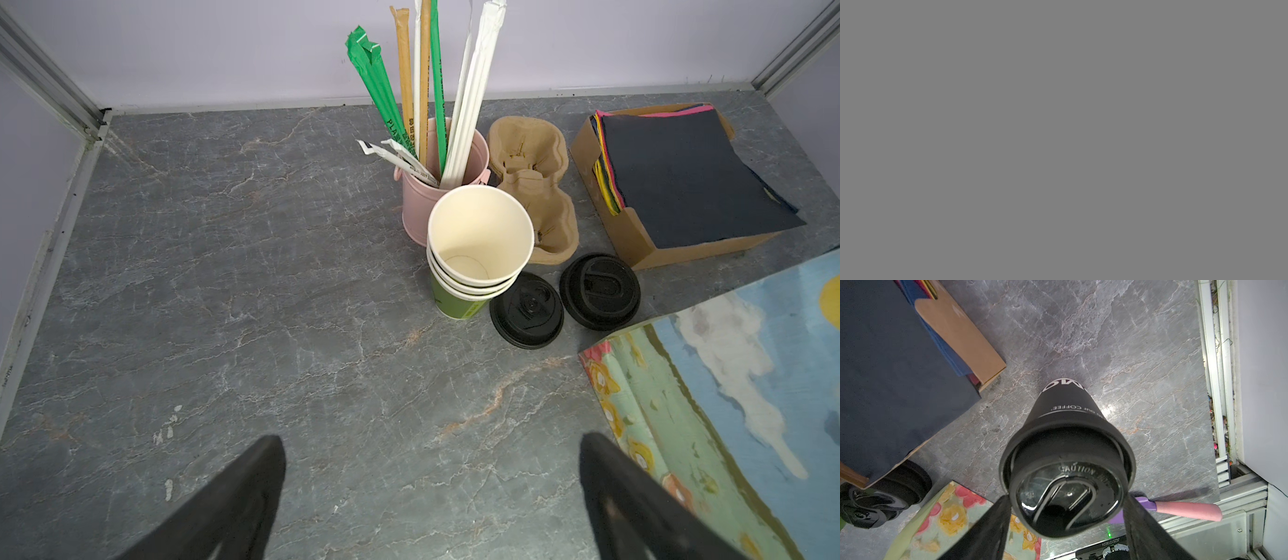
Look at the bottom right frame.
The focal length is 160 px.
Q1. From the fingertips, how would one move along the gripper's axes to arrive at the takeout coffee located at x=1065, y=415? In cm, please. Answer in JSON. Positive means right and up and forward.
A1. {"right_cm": 0.1, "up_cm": 4.9, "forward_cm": 1.4}

